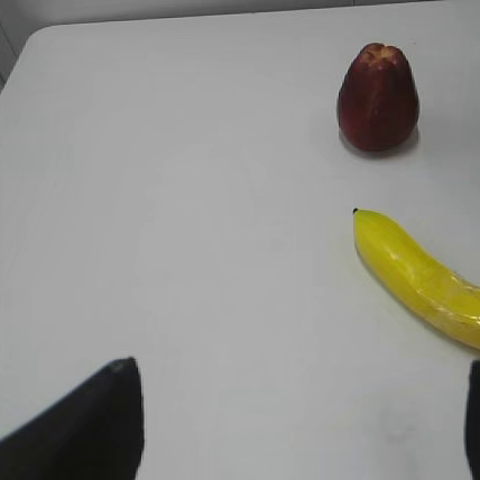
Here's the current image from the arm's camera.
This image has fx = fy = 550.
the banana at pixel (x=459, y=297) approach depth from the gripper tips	23 centimeters.
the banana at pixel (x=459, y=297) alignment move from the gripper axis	Right by 11 centimeters; down by 8 centimeters.
